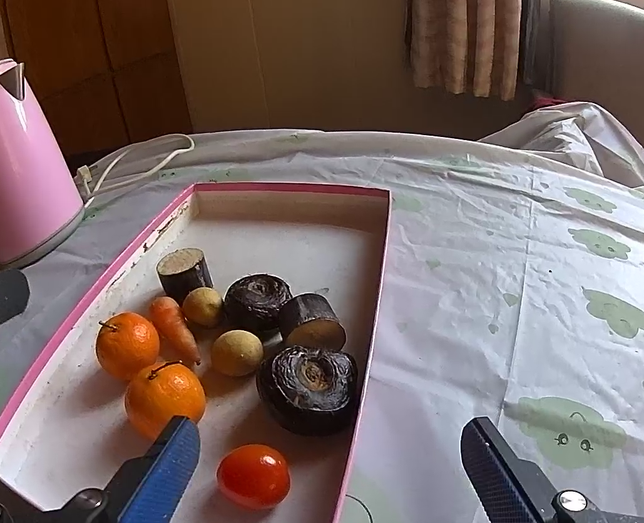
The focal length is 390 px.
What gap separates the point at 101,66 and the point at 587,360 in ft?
5.26

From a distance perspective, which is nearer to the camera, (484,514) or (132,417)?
(484,514)

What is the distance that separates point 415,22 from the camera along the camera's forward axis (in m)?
0.94

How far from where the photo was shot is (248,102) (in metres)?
1.53

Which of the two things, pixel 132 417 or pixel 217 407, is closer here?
pixel 132 417

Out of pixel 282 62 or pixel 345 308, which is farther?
pixel 282 62

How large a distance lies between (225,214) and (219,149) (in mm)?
183

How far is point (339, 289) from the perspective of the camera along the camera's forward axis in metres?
0.26

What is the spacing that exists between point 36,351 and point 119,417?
0.12 m

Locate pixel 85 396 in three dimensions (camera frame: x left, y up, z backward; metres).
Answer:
(0.146, -0.077, -0.192)

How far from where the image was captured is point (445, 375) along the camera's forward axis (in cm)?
19.8

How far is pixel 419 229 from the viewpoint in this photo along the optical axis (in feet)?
1.05

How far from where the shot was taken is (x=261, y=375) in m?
0.17

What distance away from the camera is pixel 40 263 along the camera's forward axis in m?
0.35

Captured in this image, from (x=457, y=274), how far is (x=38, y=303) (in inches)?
14.24

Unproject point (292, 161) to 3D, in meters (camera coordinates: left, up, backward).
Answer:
(0.035, 0.119, -0.448)

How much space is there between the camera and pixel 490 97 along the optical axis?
3.434 ft

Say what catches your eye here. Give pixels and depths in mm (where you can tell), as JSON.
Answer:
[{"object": "red tomato", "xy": [253, 477], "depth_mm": 132}, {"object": "shallow pink-rimmed white box", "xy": [370, 316]}, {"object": "small carrot", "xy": [174, 330], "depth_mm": 214}]
